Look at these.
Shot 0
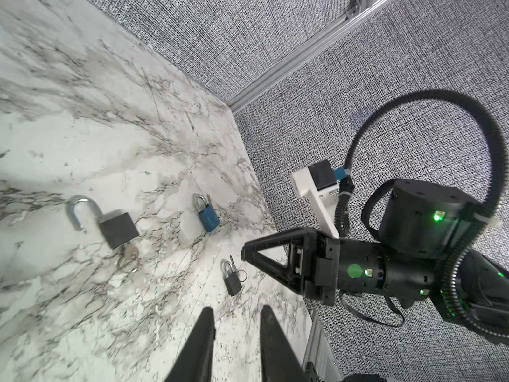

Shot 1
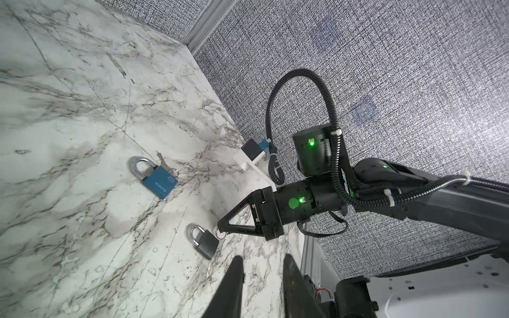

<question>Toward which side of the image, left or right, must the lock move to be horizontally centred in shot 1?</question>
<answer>right</answer>
